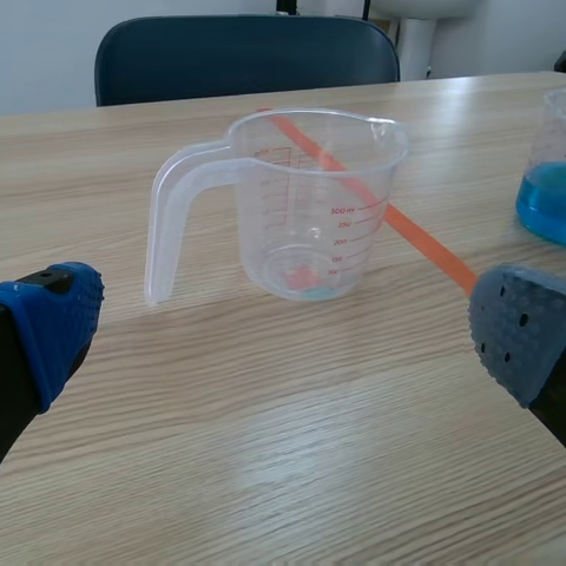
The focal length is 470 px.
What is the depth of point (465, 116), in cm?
55.6
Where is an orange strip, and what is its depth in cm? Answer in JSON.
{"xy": [418, 236], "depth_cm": 33.5}
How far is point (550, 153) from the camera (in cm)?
30.2
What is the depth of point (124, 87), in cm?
62.2
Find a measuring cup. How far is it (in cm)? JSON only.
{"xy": [307, 230], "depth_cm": 23.2}
